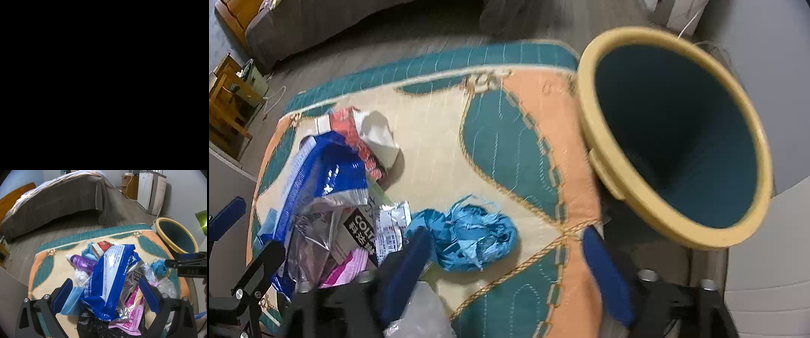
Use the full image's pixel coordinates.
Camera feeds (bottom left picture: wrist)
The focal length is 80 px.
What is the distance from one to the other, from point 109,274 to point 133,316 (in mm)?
90

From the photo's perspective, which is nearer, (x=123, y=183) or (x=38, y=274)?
(x=38, y=274)

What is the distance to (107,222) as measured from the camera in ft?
2.559

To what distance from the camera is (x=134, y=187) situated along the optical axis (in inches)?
43.32

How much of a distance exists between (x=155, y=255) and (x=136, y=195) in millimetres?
1538

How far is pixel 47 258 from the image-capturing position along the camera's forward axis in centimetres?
25.9

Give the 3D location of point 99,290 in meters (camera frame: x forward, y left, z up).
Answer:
(0.134, 0.007, -0.062)

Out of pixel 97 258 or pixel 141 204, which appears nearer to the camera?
pixel 97 258

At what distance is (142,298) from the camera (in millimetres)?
133

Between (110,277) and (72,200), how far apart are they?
75.2cm

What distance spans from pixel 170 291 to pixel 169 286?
0.044 ft

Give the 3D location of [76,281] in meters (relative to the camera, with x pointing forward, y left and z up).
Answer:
(0.182, 0.062, -0.063)

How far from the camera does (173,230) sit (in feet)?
1.158

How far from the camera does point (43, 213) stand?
65.5 cm

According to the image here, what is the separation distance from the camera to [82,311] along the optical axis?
0.140 metres

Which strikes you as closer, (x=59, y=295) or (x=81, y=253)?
(x=59, y=295)

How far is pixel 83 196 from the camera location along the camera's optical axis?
581 mm
